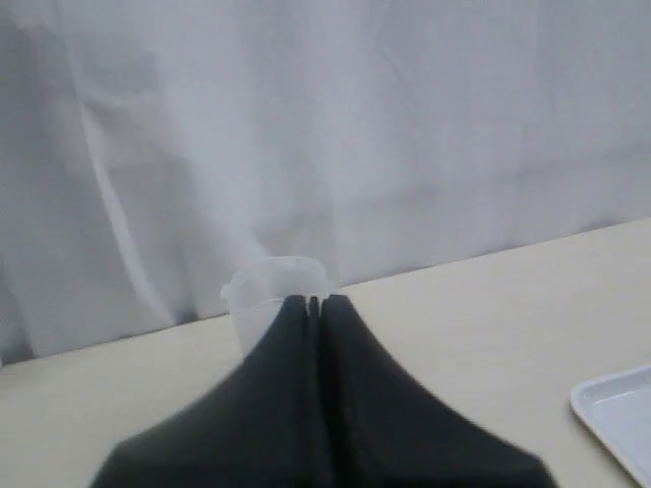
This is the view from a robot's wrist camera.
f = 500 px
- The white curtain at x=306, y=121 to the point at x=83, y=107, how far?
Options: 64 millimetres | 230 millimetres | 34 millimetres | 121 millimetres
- 230 millimetres
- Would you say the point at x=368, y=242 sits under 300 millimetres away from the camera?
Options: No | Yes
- No
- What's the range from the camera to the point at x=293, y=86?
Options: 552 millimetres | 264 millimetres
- 552 millimetres
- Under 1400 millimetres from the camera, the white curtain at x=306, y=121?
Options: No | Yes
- Yes
